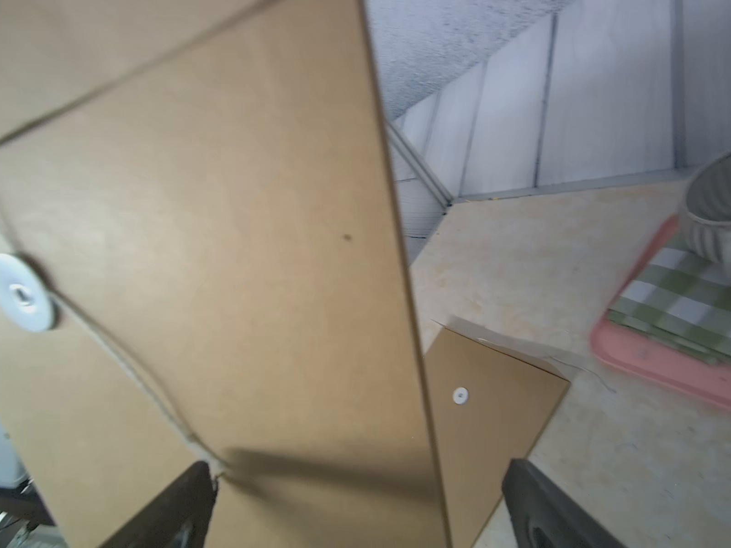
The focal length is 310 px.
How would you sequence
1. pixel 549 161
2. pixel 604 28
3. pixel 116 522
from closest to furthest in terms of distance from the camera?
pixel 116 522
pixel 604 28
pixel 549 161

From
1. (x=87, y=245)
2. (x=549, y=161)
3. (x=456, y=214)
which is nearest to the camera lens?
(x=87, y=245)

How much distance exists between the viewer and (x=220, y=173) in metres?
0.065

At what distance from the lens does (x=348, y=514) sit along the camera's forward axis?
87 mm

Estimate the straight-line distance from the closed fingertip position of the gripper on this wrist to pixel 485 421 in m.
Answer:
0.372

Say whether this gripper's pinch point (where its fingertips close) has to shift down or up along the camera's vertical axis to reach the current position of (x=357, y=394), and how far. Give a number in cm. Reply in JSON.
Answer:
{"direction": "up", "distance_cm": 2.7}

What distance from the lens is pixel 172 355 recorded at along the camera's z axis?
0.288 ft

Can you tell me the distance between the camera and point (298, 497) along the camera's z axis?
91 millimetres

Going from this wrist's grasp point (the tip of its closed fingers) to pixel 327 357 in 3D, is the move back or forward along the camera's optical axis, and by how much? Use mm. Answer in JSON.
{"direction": "back", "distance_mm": 19}

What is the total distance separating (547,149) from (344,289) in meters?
0.640

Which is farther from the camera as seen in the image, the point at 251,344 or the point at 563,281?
the point at 563,281

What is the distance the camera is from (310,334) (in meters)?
0.073

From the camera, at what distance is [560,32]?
1.491ft

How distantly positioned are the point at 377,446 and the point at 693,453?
13.63 inches

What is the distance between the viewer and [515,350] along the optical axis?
434 millimetres

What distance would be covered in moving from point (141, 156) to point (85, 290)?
1.89 inches

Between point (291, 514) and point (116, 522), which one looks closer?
point (291, 514)

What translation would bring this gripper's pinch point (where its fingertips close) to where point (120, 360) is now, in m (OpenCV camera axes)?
(-0.076, -0.030, 0.002)

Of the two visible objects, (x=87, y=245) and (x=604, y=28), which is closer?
(x=87, y=245)

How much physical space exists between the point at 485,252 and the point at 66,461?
613 millimetres

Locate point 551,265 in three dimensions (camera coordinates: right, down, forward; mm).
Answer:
(287, -11, 479)

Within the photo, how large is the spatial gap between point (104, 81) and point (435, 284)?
2.079ft

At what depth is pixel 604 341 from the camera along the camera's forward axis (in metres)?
0.360

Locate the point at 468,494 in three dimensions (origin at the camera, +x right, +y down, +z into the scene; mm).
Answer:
(126, 250, 363)

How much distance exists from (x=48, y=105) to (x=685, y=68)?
1.925 feet

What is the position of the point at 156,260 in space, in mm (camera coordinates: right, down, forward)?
(-54, -3, 78)

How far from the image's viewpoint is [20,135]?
76 mm
